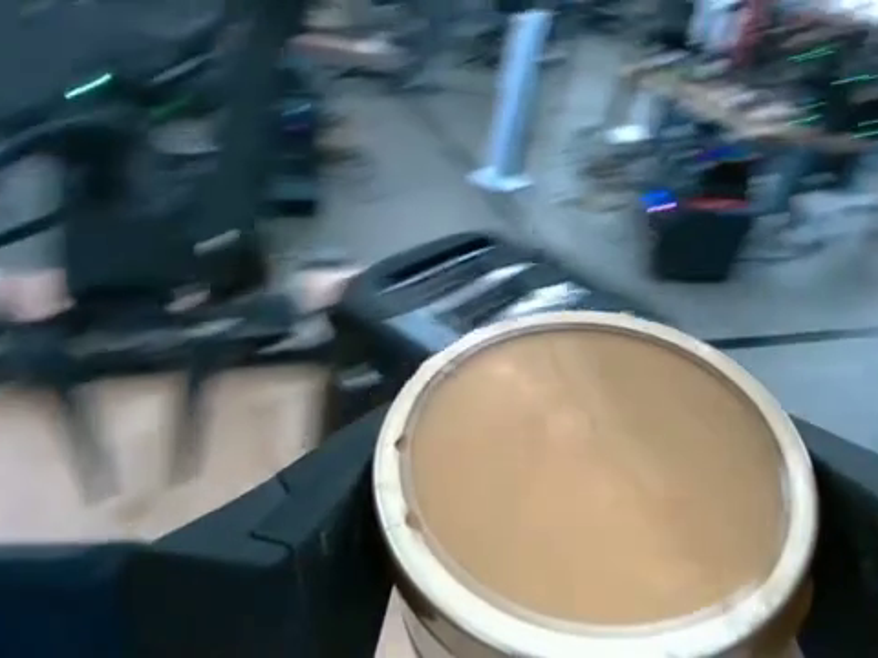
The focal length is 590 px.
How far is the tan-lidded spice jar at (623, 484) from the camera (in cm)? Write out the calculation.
Real size ≈ 5.8 cm
Edges: (372, 484), (814, 484)
Size in pixels = 814 - 372 = 442 px
Depth = focal length × real size / size in pixels = 590 × 5.8 / 442 = 7.7 cm
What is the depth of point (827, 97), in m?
3.198
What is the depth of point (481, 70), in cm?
456.9
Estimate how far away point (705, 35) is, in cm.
338.2
